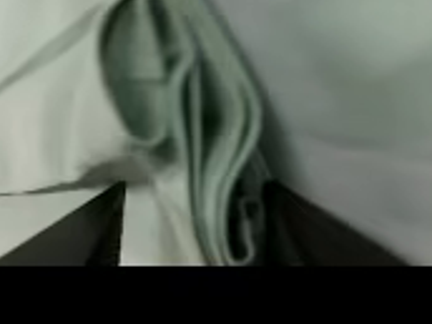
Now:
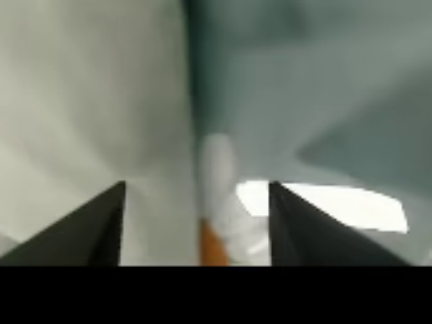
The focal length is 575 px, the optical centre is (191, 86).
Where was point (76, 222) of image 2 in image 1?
on the gripper
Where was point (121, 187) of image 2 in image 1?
on the gripper
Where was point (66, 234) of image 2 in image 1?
on the gripper
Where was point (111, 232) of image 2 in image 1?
on the gripper
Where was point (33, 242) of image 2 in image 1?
on the gripper
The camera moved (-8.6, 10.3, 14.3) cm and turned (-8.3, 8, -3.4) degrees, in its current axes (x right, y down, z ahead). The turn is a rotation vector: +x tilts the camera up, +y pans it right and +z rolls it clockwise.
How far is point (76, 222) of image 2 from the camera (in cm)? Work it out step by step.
Same point in image 1: it moves with the camera, so can't triangulate
Depth ≈ 15.5 cm
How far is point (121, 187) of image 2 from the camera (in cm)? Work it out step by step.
Same point in image 1: it moves with the camera, so can't triangulate
Depth ≈ 18.5 cm
